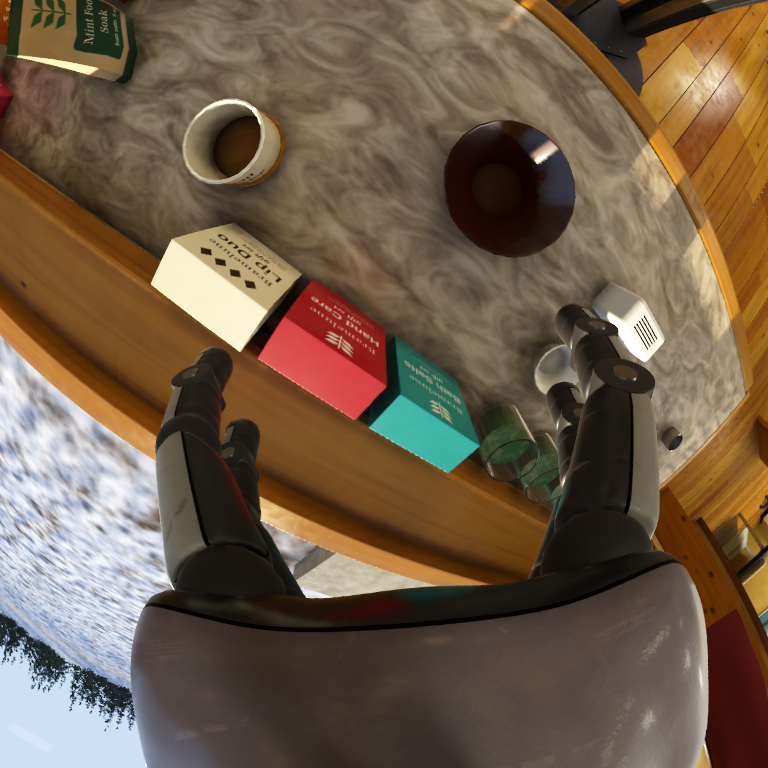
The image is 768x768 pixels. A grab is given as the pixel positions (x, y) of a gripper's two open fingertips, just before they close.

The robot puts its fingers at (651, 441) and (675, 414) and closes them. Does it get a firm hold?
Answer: No

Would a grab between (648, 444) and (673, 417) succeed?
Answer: No

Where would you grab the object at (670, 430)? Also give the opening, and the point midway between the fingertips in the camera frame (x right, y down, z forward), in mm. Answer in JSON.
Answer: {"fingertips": [[655, 446], [679, 420]], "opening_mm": 79, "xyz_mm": [596, 105, 531]}

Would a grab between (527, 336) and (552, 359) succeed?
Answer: Yes

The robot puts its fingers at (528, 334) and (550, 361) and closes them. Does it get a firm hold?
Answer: Yes

